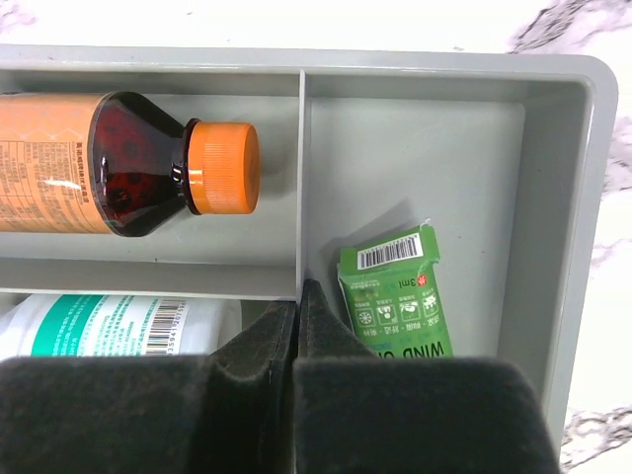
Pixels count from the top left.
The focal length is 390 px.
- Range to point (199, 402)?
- ~0.035 m
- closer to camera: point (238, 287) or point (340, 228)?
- Point (238, 287)
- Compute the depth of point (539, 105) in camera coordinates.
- ~0.130 m
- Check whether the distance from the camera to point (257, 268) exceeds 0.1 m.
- Yes
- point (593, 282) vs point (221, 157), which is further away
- Point (593, 282)
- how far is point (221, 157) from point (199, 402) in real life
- ~0.091 m
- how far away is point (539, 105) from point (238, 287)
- ~0.118 m
